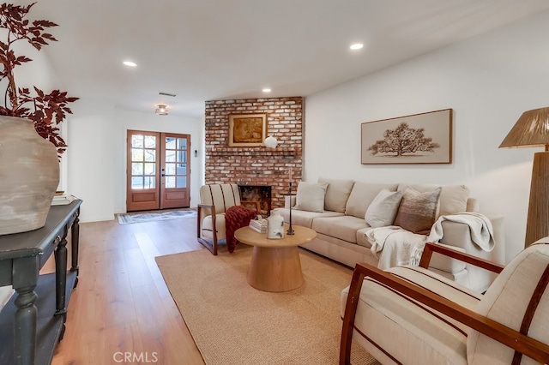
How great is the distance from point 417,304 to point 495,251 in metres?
1.63

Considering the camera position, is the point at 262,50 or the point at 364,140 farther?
the point at 364,140

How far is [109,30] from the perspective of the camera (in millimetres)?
2562

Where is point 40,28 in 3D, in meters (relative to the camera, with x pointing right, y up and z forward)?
(-1.16, 0.77, 1.31)

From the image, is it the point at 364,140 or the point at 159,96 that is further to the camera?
the point at 159,96

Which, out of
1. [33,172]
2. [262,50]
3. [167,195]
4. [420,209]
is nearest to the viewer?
[33,172]

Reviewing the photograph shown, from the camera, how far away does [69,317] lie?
188 centimetres

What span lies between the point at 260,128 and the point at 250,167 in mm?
745

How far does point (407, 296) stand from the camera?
114cm

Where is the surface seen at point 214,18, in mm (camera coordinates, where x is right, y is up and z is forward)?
(-530, 1459, 2332)

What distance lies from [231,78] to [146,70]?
3.80 ft

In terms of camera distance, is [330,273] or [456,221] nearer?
[456,221]

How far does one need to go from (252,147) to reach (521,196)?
3761 millimetres

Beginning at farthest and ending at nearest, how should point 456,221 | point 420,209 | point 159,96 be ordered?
point 159,96 → point 420,209 → point 456,221

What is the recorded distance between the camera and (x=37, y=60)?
8.98ft

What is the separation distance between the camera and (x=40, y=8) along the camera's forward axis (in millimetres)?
2205

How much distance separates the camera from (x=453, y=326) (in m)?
1.06

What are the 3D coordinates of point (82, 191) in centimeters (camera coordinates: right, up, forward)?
(-375, -18, 514)

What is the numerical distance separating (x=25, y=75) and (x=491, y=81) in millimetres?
4316

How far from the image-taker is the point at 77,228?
8.06 feet

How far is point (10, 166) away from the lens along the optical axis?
3.23 feet

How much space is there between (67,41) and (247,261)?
3077 mm

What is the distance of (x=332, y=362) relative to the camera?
1.46 meters
